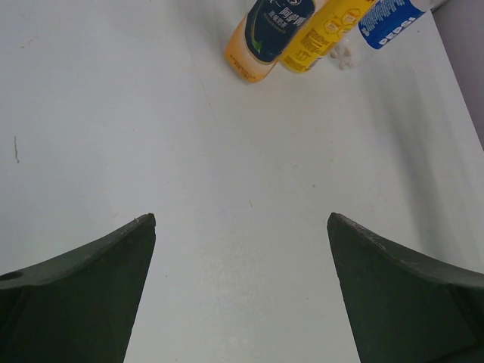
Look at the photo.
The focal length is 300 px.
Give me the side offset to the yellow bottle at 340,15, measured from the fingertips.
Answer: Right by 0.119 m.
Do we move right or left to line up with the dark blue label at 274,20?
Answer: Right.
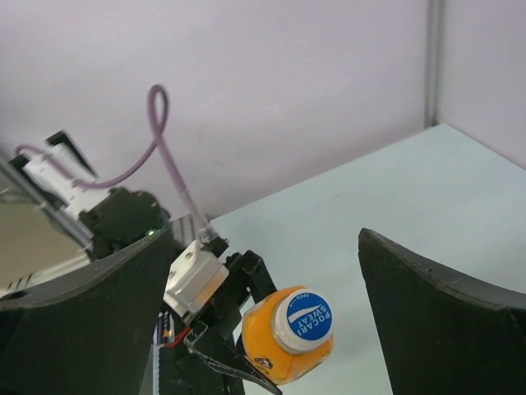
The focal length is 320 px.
Give me the side offset to the bottle, measured from the fingertips.
Answer: Right by 0.013 m.
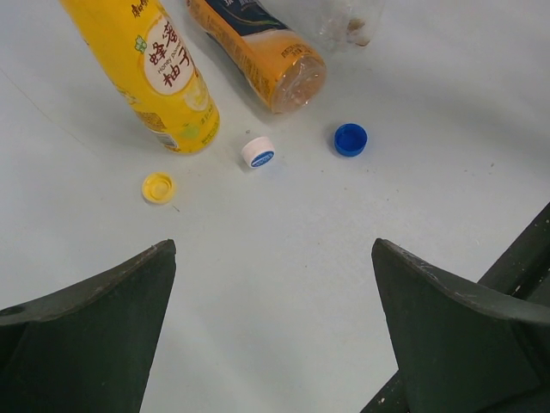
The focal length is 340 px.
Give me the side offset to the yellow cap at 159,187, measured from the fingertips.
Answer: Left by 0.115 m.
